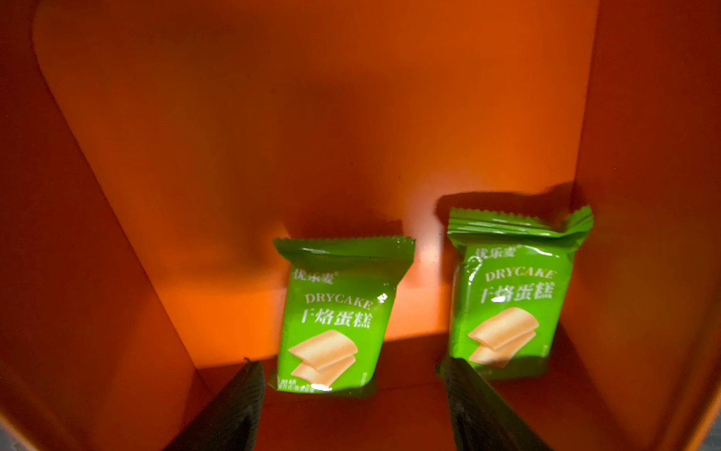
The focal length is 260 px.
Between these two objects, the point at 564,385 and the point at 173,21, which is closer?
the point at 173,21

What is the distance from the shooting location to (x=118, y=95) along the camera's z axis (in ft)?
0.287

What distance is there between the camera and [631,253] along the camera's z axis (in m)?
0.087

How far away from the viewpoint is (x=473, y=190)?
10.4cm

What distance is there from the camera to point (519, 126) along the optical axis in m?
0.095

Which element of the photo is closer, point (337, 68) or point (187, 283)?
point (337, 68)

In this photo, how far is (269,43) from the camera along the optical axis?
0.084 metres

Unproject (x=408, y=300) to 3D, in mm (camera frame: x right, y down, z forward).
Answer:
(22, 33, 122)

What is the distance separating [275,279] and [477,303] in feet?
0.282

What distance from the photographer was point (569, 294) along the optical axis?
11.6cm

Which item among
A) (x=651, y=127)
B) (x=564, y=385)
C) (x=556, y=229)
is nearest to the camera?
(x=651, y=127)

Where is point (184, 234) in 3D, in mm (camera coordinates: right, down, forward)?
(-73, 4, 106)

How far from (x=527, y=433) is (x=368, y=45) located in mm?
110

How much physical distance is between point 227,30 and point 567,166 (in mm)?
128

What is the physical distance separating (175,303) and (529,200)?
160 mm

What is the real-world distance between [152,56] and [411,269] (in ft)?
0.392

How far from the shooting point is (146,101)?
8.9 cm

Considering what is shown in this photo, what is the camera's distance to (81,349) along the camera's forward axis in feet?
0.265

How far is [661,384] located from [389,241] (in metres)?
0.094

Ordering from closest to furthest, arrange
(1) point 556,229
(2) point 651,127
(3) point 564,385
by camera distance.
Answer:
(2) point 651,127 < (1) point 556,229 < (3) point 564,385

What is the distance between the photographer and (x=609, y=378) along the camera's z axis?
10.1 cm

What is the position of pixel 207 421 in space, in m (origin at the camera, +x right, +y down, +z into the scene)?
(-0.039, 0.047, 0.066)

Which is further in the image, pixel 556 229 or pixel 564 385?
pixel 564 385
